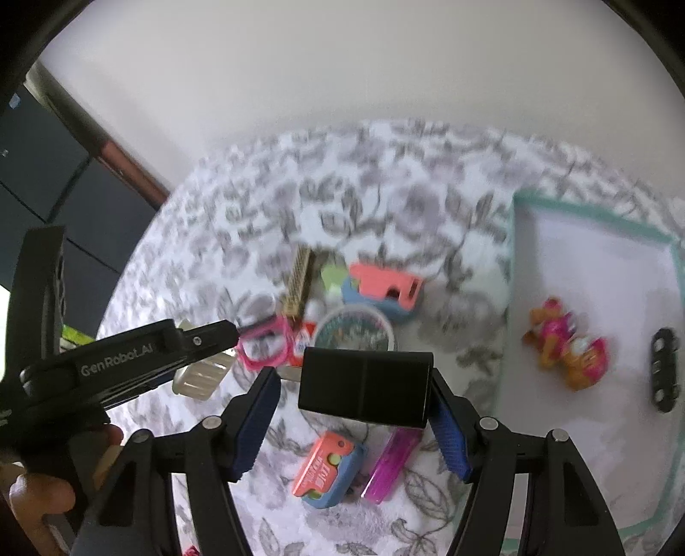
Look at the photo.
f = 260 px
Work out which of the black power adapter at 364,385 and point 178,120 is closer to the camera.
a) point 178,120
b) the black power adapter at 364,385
b

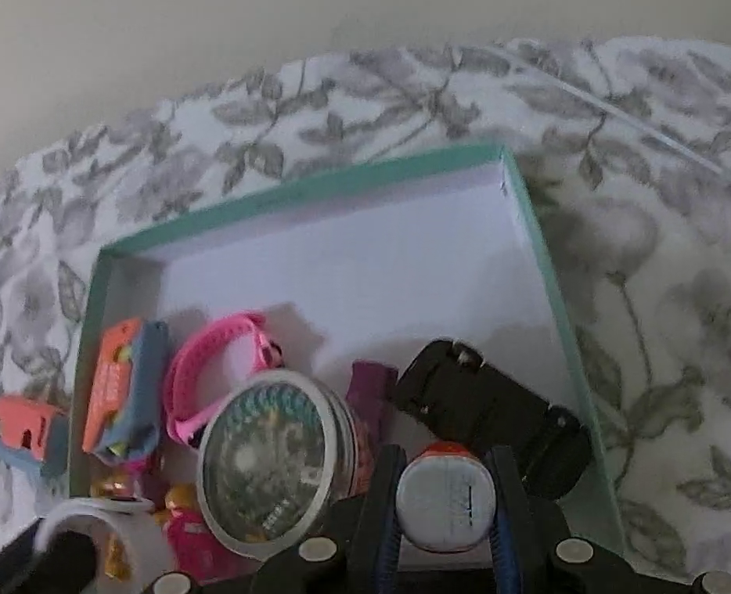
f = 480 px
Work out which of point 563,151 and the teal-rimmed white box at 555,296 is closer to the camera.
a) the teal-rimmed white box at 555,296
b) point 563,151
a

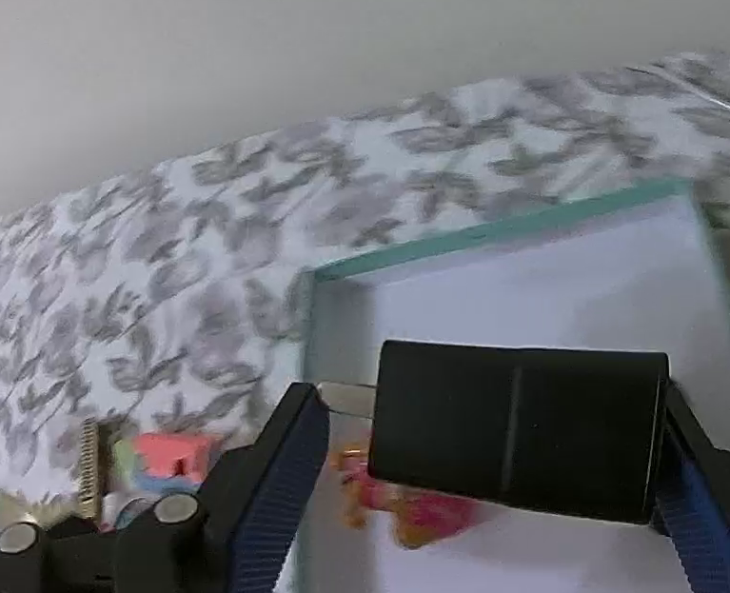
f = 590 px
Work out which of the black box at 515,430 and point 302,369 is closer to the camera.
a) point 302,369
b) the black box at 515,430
b

